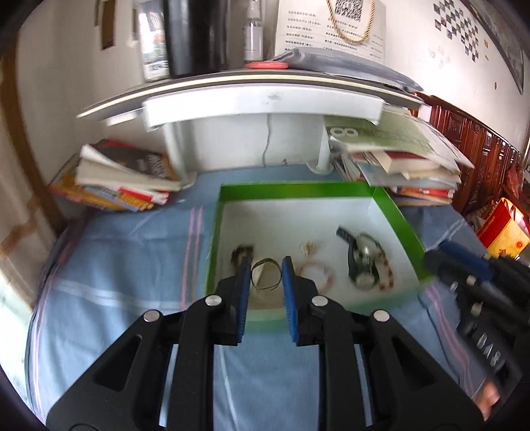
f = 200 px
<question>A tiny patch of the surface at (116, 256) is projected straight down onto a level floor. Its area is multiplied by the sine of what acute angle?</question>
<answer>~90°</answer>
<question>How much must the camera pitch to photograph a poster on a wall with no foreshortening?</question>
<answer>~42°</answer>
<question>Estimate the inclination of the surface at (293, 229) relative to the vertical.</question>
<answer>~84°</answer>
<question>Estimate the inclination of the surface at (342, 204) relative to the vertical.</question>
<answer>~13°</answer>
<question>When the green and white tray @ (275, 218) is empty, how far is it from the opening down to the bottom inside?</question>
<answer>~0.069 m</answer>
